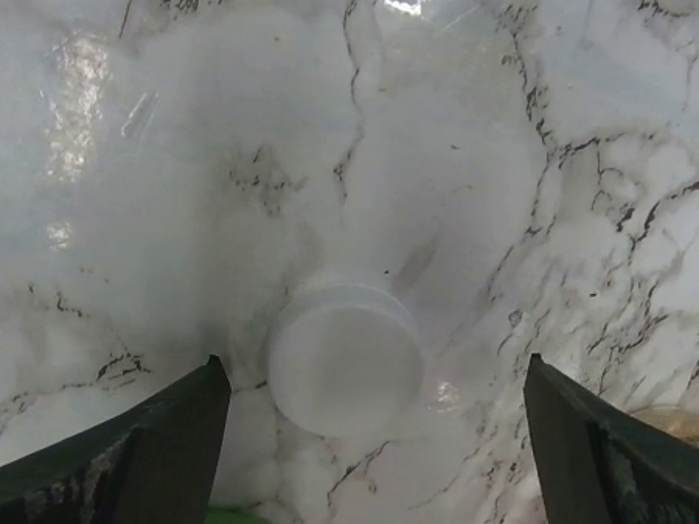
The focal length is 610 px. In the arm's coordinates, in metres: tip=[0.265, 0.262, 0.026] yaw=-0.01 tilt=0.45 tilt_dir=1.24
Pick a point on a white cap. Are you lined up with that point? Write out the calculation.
White cap: at (340, 358)
Where the gripper would land: (373, 374)
Error right in the image ≈ -0.008 m
Error up in the image ≈ 0.006 m
Image right, in the arm's axes = (cos(yaw), sin(yaw)) = (cos(-0.01), sin(-0.01)) = (1.000, -0.010)
Image up, in the arm's axes = (-sin(yaw), cos(yaw)) = (0.010, 1.000)
Move = error right × image right + error up × image up = -0.008 × (1.000, -0.010) + 0.006 × (0.010, 1.000) = (-0.008, 0.006) m
Target = tip + move = (0.265, 0.262) + (-0.008, 0.006) = (0.257, 0.268) m
Length of the move = √((-0.008)² + 0.006²) = 0.010 m
Lined up (within 0.02 m)? 0.010 < 0.02, so yes
